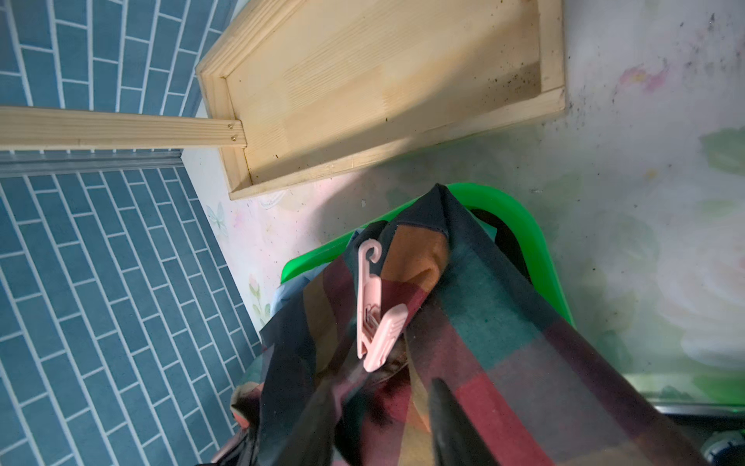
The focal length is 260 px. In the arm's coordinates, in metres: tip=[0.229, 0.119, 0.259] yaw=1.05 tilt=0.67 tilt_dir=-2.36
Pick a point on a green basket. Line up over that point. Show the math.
Green basket: pixel (520, 218)
Where the gripper would land: (462, 295)
Error right in the image: about 0.014 m
Error up in the image: about 0.034 m
Image right, in the arm's axes = (cos(yaw), sin(yaw)) = (cos(1.05), sin(1.05)) = (0.498, 0.867)
Image up, in the arm's axes = (-sin(yaw), cos(yaw)) = (-0.867, 0.498)
Move = error right * image right + error up * image up = 0.014 * (0.498, 0.867) + 0.034 * (-0.867, 0.498) = (-0.023, 0.029) m
Goal = tip + move = (0.229, 0.119) + (-0.023, 0.029) = (0.206, 0.148) m
Length of the move = sqrt((-0.023)^2 + 0.029^2) = 0.037 m
Lined up to begin with (within 0.02 m)? 0.037 >= 0.02, so no
